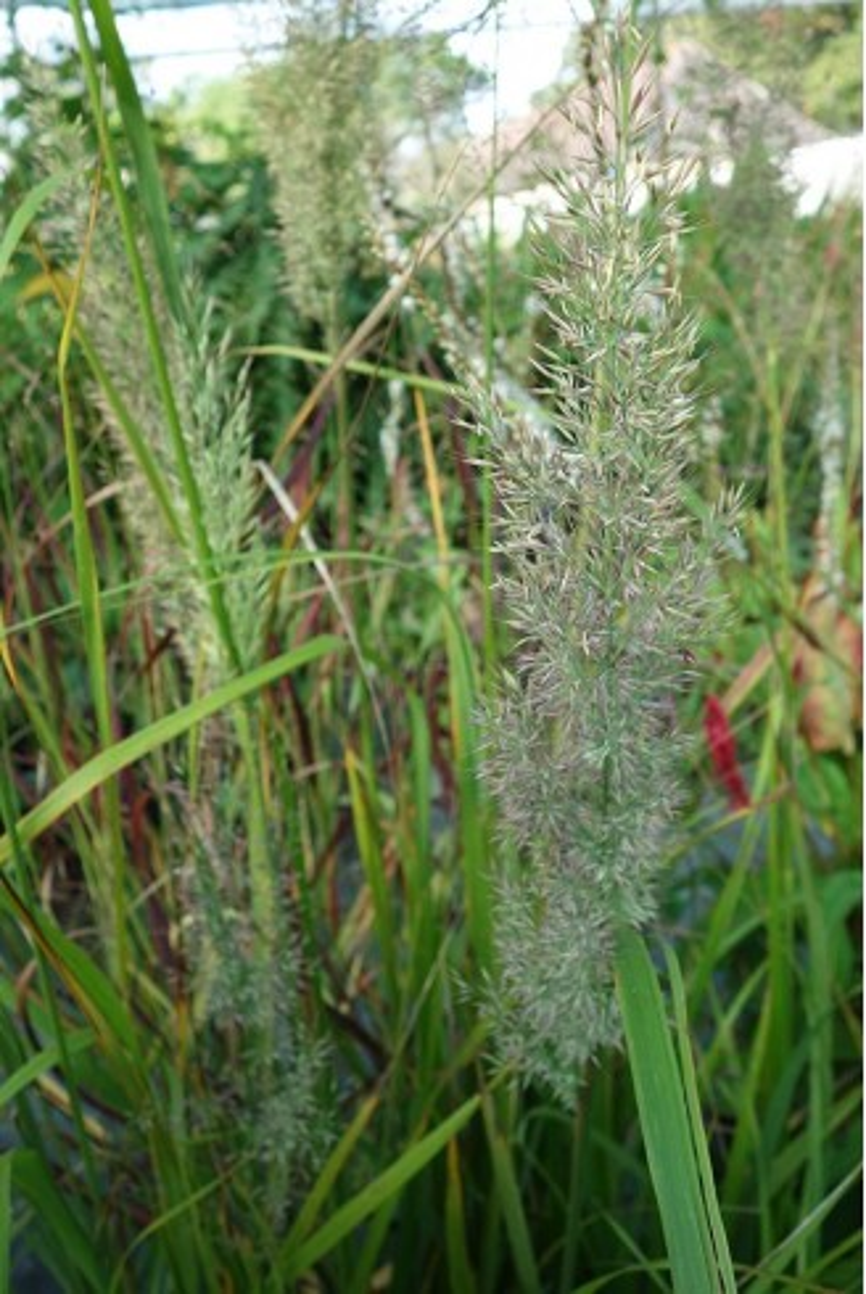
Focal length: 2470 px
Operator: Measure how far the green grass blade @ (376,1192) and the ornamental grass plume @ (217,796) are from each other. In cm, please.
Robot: Roughly 10.6 cm.
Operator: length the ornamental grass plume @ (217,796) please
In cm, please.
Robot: Roughly 28.9 cm.
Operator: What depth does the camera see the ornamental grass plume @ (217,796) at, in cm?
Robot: Roughly 62.6 cm.
